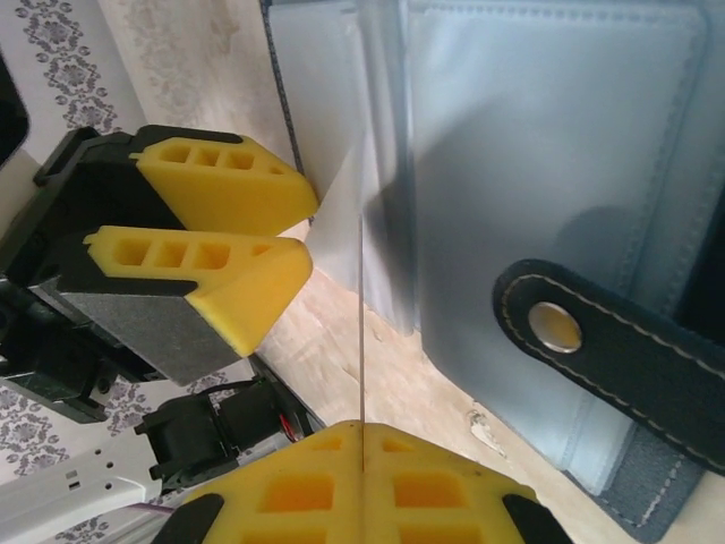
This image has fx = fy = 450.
Relative to the camera, pixel 529,426 sits at a depth of 10.9 centimetres.
The distance from pixel 629,357 to pixel 529,426 is 5.1 centimetres.
The z-distance from the camera to pixel 31,113 is 63.3 centimetres.
Between pixel 131,398 and pixel 629,357, the lens is nearest to pixel 629,357.
The distance from the camera to pixel 313,367 is 32.9 centimetres.
The picture puts pixel 329,375 at a depth of 29.7 centimetres.
